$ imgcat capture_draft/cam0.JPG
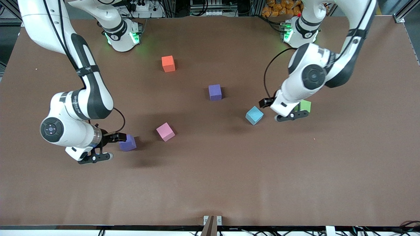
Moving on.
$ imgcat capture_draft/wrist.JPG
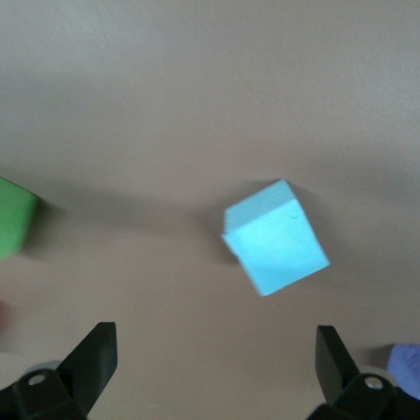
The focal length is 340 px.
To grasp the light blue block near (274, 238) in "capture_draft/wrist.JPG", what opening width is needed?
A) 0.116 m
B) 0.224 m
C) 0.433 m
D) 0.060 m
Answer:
D) 0.060 m
